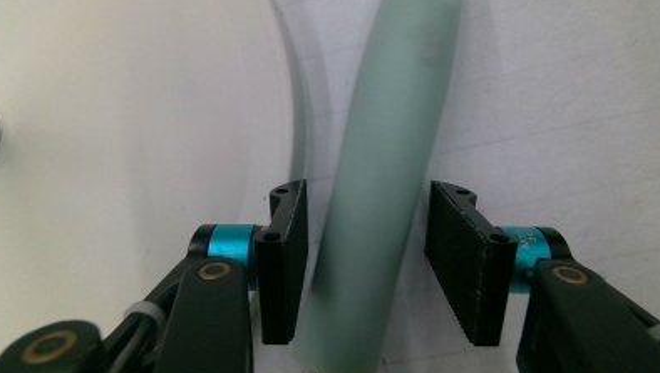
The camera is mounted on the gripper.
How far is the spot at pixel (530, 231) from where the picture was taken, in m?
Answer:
approx. 0.076 metres
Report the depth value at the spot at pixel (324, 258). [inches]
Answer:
approx. 3.8 inches
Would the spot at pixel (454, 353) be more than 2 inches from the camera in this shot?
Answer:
yep
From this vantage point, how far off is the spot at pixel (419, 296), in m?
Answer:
approx. 0.110 metres
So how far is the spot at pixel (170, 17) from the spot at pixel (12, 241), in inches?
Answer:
approx. 3.5 inches
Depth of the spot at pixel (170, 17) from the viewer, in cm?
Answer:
approx. 11.5 centimetres
